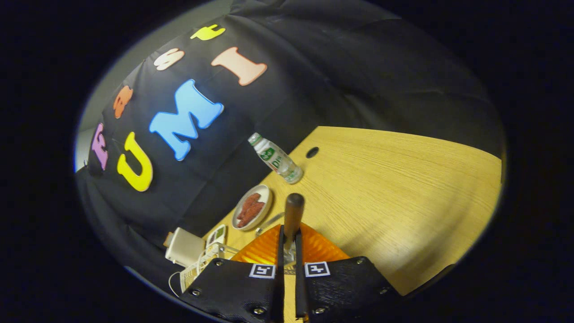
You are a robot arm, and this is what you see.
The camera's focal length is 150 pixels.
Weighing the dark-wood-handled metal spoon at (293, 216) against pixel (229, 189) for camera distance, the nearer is the dark-wood-handled metal spoon at (293, 216).
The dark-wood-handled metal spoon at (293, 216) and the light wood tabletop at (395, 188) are 20.7 cm apart.
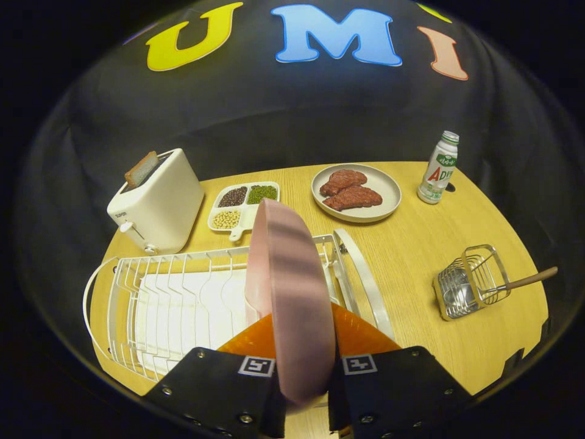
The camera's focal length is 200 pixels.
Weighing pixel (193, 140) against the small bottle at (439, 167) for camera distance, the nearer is the small bottle at (439, 167).
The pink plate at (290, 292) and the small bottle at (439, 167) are 42.4 cm apart.
